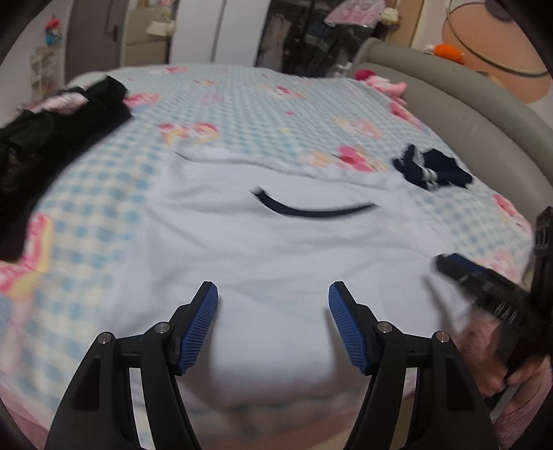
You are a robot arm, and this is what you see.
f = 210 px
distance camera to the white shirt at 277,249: 18 cm
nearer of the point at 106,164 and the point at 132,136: the point at 106,164
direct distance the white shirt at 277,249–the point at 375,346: 13 cm
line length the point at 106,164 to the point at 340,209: 31 cm
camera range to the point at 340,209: 25 cm
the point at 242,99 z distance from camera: 54 cm
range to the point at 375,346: 6 cm
